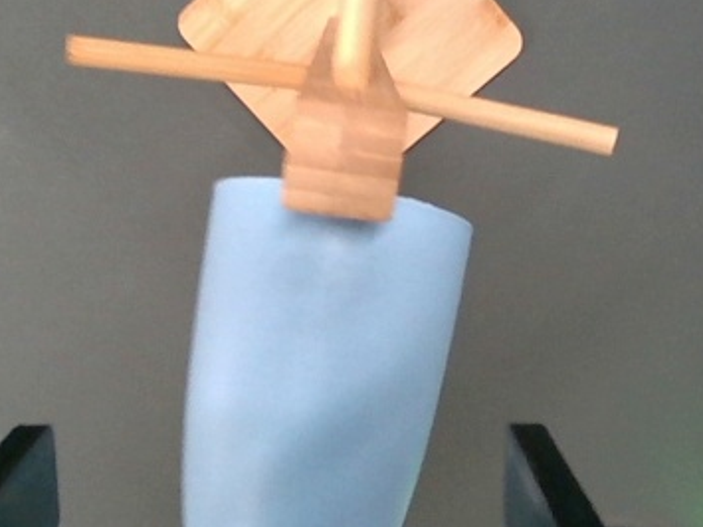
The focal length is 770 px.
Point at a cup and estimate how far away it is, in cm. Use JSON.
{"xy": [325, 316], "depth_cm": 18.3}
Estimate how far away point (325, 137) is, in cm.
16.5
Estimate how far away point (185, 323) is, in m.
0.555
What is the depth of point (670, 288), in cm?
54.1
